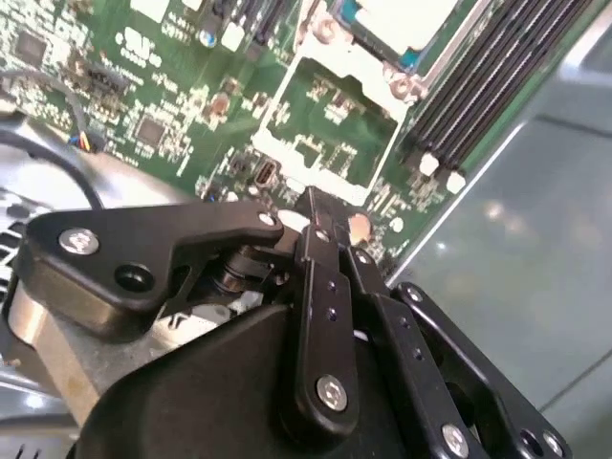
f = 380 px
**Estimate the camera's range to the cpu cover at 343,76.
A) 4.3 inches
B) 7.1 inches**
B

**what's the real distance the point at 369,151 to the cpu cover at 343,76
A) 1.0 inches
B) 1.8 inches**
B

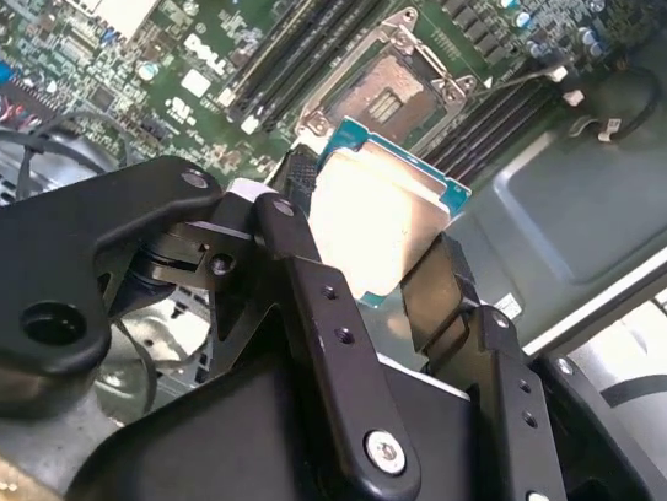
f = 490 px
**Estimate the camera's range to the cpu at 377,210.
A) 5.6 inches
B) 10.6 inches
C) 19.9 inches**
A

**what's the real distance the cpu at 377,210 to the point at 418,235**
0.6 inches

